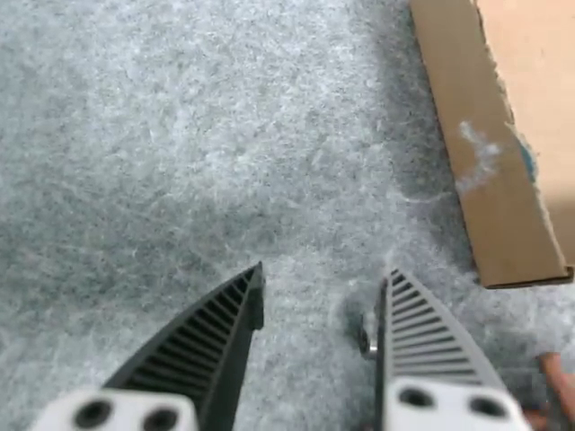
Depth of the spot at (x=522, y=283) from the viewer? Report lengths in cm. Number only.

14.8

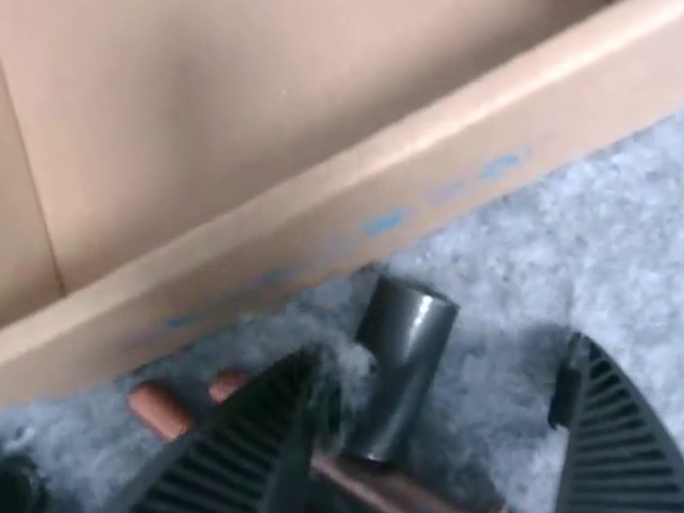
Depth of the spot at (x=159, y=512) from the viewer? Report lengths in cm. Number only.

8.2

